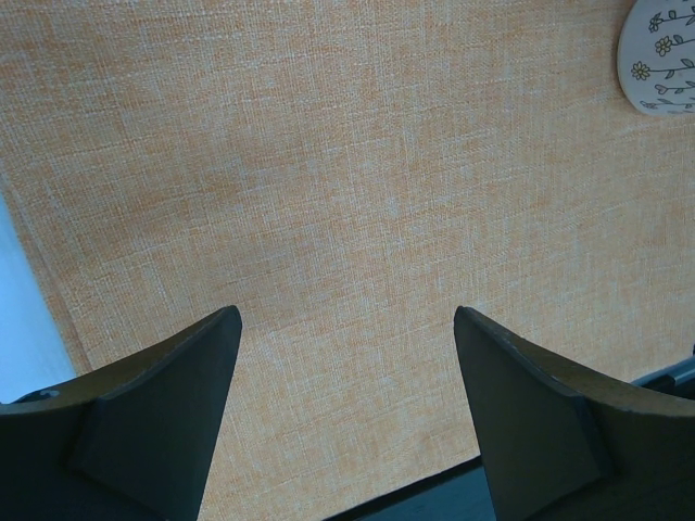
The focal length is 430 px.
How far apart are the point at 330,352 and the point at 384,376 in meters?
0.044

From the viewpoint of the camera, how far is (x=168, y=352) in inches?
3.92

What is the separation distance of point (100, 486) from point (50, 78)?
165mm

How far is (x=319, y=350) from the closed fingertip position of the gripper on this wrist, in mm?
114

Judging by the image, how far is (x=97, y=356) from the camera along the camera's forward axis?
0.206 m

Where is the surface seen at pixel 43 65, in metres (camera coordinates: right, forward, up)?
(-0.119, 0.163, 0.078)

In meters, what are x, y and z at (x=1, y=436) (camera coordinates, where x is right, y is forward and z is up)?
(-0.041, 0.050, -0.020)

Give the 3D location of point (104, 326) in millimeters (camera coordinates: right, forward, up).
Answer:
(-119, 204, -28)

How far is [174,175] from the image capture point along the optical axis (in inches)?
7.84

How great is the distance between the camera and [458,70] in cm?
23.6

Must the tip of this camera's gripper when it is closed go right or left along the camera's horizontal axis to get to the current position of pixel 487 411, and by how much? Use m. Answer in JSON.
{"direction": "right", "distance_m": 0.039}

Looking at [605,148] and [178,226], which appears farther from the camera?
[605,148]

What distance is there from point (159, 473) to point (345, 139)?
0.591 ft

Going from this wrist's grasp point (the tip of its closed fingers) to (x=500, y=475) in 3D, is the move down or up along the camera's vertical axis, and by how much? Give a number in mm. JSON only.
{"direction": "down", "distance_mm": 36}

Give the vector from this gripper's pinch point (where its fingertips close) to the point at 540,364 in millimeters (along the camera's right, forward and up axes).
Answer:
(42, -58, -4)

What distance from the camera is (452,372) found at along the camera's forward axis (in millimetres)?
299

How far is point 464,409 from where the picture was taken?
309 mm

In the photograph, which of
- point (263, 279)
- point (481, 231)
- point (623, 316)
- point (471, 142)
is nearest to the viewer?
point (263, 279)

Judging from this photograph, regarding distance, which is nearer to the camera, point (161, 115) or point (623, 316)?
point (161, 115)

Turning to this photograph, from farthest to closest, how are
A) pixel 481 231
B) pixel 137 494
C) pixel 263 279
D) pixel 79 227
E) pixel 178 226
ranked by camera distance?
1. pixel 481 231
2. pixel 263 279
3. pixel 178 226
4. pixel 79 227
5. pixel 137 494

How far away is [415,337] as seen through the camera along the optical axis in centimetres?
28.0

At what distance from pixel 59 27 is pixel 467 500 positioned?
1.321 feet

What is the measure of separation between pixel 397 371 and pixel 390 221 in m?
0.102

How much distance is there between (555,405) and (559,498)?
1.7 cm

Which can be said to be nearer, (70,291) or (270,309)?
(70,291)

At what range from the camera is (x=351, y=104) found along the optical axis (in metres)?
0.221

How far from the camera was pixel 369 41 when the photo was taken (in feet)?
0.702
